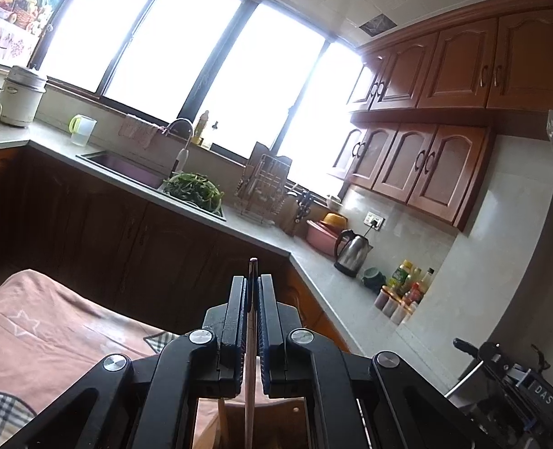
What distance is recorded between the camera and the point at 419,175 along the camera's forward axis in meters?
1.13

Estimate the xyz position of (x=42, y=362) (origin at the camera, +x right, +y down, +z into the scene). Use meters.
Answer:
(-0.326, 0.207, 0.257)

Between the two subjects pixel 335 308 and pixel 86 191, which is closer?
pixel 335 308

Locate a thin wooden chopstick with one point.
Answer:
[248, 408]

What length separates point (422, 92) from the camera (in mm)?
1086

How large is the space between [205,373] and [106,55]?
218.3cm

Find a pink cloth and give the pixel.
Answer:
[17, 349]

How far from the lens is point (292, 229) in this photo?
5.737ft

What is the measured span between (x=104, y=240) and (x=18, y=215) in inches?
20.74

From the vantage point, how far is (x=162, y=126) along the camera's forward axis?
65.60 inches

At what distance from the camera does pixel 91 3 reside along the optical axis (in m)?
1.24

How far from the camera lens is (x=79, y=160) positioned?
1.02 meters

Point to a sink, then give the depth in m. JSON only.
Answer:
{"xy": [125, 166], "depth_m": 1.370}

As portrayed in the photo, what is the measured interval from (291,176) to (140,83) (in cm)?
129.0

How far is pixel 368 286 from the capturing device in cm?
141.9

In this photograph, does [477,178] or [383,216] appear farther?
[383,216]

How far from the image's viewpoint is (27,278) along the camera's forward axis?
0.36m

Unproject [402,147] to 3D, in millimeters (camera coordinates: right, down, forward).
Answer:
(659, -389, 1308)

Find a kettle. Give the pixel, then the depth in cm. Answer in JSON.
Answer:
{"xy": [352, 252], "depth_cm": 150.2}

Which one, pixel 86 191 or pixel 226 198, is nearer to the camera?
pixel 86 191

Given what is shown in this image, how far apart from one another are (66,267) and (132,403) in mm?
1465
